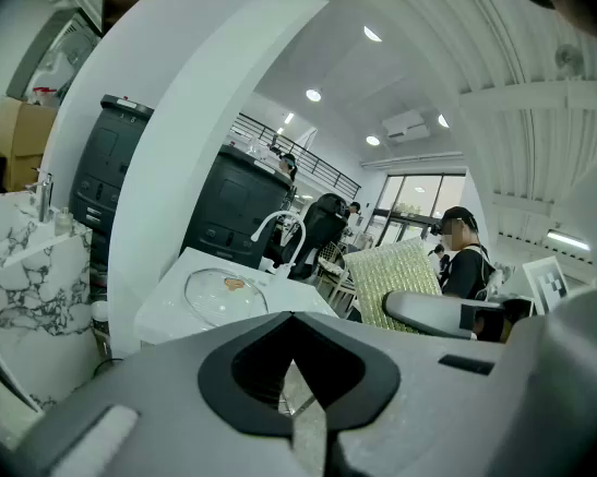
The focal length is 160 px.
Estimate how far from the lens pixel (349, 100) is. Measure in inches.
roughly 165.9 inches
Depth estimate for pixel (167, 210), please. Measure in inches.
roughly 17.1 inches
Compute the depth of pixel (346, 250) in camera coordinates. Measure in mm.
roughly 2338 millimeters
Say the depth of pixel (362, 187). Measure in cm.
roughly 654.5 centimeters
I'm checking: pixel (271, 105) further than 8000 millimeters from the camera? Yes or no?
no
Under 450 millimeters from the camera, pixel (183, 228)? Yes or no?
no
